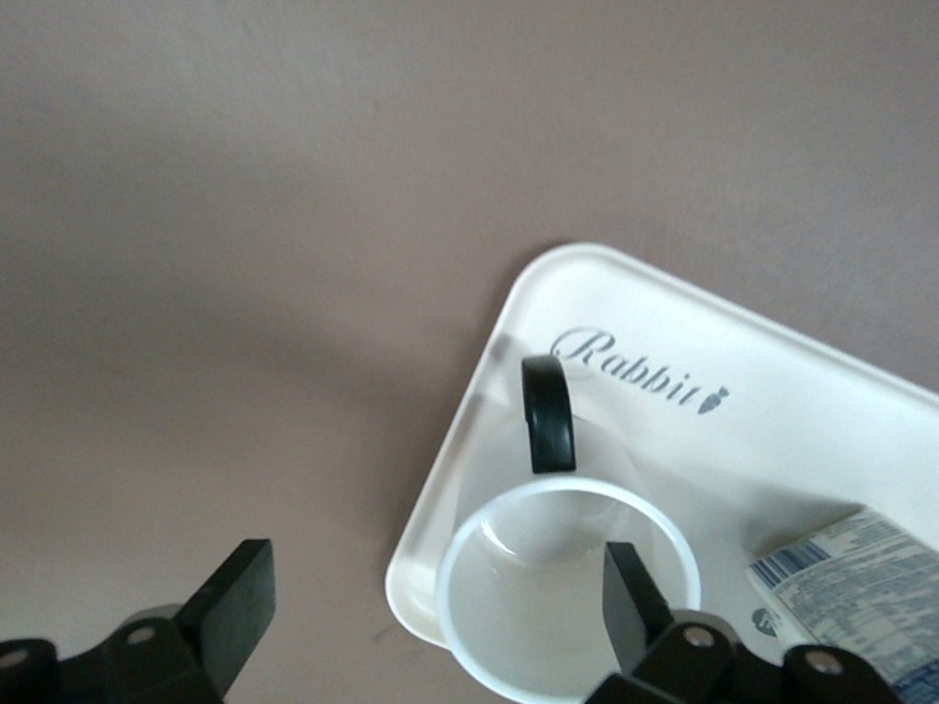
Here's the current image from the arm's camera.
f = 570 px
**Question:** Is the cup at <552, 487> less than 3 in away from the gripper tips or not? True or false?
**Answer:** True.

